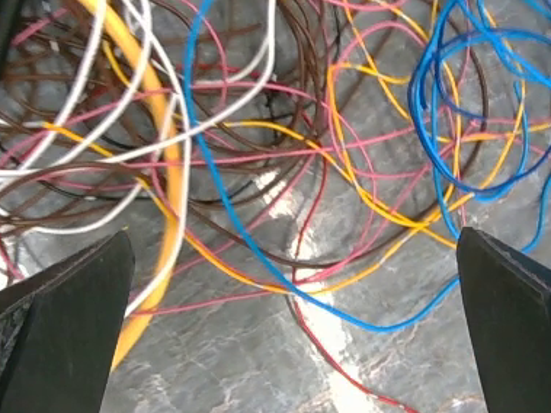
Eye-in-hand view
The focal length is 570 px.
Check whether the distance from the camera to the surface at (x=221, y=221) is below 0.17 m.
no
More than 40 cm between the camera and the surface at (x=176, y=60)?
no
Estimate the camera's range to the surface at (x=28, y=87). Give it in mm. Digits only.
198
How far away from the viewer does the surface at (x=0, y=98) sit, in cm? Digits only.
19.5
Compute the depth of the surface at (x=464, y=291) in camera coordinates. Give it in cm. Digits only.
14.2
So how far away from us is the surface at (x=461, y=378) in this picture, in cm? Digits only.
24.3
